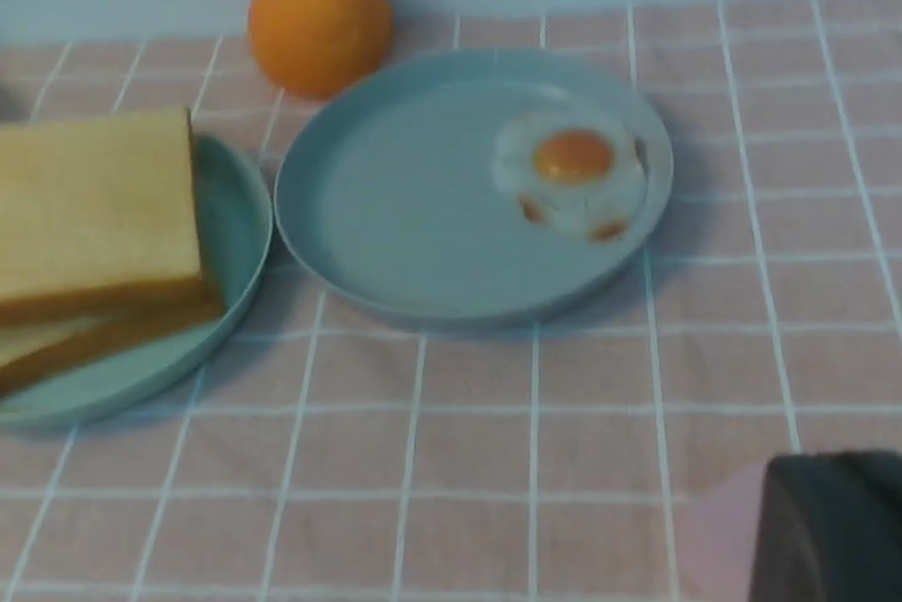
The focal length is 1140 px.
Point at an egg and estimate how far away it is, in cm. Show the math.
Location: (569, 170)
Endpoints: (495, 153), (646, 188)
Apparent size = sqrt((646 - 495)^2 + (188 - 153)^2) = 155 px
True size: about 7.7 cm
Depth = focal length * true size / apparent size = 1140 * 7.7 / 155 = 56.6 cm
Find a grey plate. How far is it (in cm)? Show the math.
Location: (402, 226)
Endpoints: (277, 189), (670, 189)
Apparent size = 670 - 277 = 393 px
True size: about 18.2 cm
Depth = focal length * true size / apparent size = 1140 * 18.2 / 393 = 52.8 cm
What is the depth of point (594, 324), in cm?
47.2
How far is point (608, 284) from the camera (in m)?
0.49
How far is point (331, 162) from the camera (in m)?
0.57
